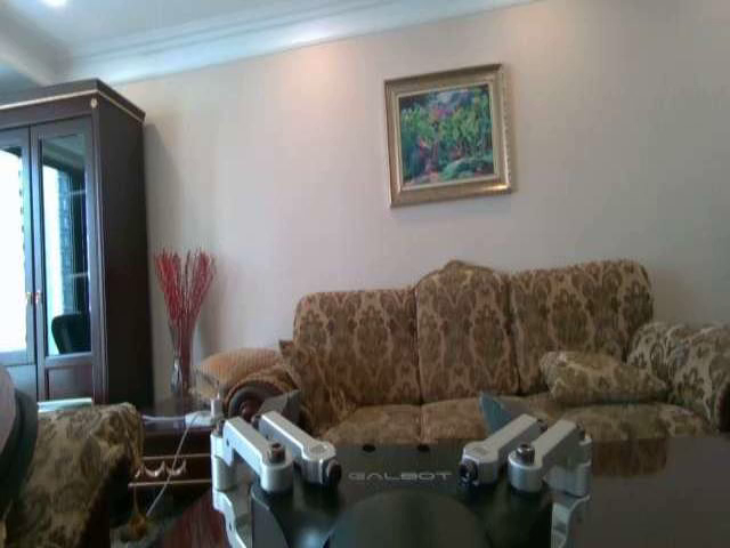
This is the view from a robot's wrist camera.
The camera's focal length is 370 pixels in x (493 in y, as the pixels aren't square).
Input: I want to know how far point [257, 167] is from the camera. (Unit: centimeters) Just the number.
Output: 261.3
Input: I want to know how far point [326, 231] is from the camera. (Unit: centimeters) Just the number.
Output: 254.2
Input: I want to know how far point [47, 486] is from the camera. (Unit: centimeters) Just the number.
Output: 107.9
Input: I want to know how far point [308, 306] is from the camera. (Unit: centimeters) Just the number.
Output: 224.1
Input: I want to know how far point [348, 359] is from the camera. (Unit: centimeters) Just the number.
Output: 212.6
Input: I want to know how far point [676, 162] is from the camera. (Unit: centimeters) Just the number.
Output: 228.8
